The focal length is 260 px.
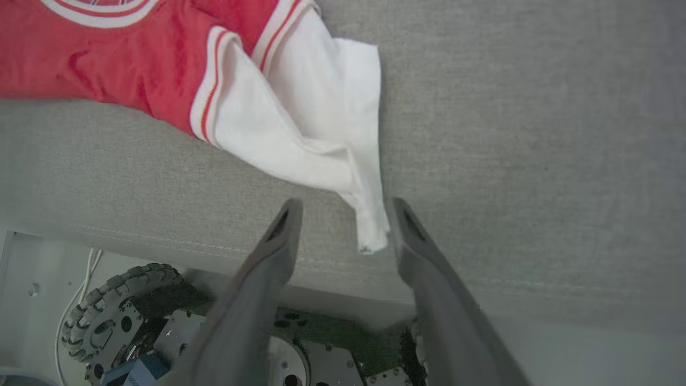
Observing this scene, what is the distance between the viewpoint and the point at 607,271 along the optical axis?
103 mm

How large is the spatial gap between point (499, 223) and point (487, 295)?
34 mm

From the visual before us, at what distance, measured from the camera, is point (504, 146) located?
0.12 meters

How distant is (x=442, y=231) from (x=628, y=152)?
0.275 ft

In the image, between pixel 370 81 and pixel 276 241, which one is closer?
pixel 276 241

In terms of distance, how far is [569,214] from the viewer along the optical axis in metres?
0.11

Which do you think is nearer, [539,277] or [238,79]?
[539,277]

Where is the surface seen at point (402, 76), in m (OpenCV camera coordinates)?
(0.030, -0.056, 0.128)

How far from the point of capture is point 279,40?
0.443ft

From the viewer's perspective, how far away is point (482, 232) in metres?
0.12

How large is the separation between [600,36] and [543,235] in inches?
3.60

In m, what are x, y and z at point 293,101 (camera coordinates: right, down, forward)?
(-0.026, -0.048, 0.142)

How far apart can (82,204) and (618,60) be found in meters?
0.36

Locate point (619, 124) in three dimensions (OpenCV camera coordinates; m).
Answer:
(0.118, -0.027, 0.105)

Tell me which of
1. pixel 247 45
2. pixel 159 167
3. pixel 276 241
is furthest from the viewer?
pixel 159 167

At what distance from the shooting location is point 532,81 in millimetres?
114

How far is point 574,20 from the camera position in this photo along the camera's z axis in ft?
0.36

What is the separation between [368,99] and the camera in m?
0.13

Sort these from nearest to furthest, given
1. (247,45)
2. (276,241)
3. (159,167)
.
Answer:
(276,241) < (247,45) < (159,167)

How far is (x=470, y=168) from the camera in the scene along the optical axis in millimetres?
119

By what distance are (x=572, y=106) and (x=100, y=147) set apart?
30.2 centimetres

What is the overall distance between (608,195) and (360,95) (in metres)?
0.12

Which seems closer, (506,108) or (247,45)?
(506,108)
